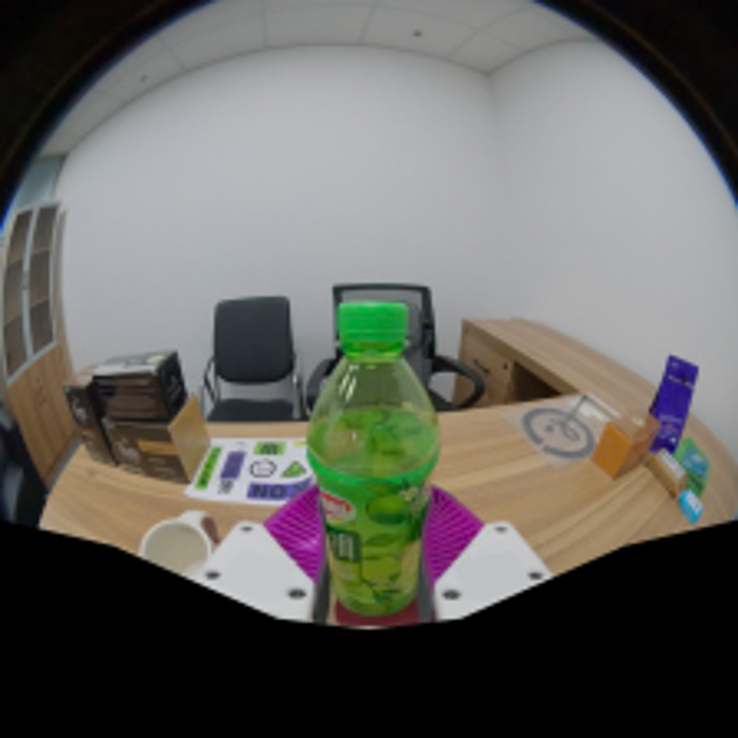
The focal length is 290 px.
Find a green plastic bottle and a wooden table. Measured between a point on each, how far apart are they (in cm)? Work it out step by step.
Green plastic bottle: pixel (373, 462), depth ≈ 9.1 cm
Wooden table: pixel (528, 495), depth ≈ 30.9 cm
Offset in the image plane ≈ 24.8 cm
Depth offset = 30.9 - 9.1 = 21.8 cm
Straight-line distance = √(offset in the image plane² + depth offset²) = √(24.8² + 21.8²) = 33.0 cm
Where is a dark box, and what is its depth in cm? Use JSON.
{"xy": [133, 403], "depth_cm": 26.4}
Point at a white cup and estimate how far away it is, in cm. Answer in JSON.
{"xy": [172, 545], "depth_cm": 17.0}
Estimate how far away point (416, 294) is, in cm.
122.5
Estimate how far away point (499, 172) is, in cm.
134.7
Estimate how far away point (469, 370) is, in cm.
107.1
